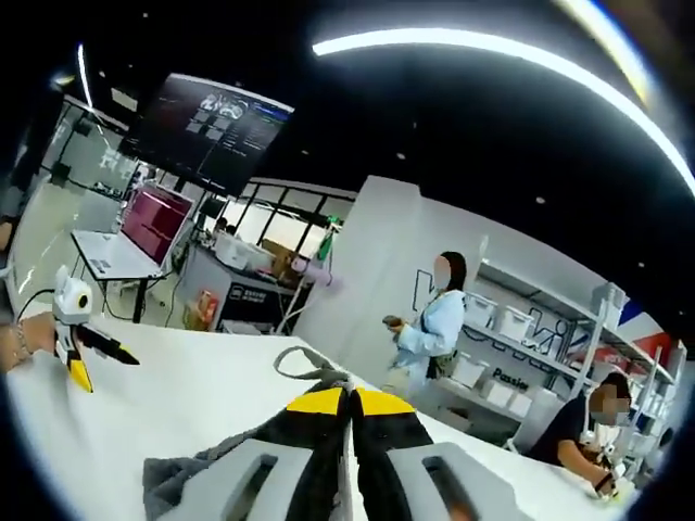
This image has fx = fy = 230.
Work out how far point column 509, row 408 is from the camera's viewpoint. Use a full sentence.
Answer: From the look of it, point column 509, row 408 is 1.43 m from the camera.
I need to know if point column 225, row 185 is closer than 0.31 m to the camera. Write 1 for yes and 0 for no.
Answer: 0
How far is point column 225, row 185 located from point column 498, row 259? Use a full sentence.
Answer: From point column 225, row 185 to point column 498, row 259 it is 2.75 m.
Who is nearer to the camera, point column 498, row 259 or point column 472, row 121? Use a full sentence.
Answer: Between point column 498, row 259 and point column 472, row 121, the one closer to the camera is point column 472, row 121.
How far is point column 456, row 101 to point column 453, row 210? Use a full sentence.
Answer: Measured point to point, point column 456, row 101 and point column 453, row 210 are 1.47 m apart.
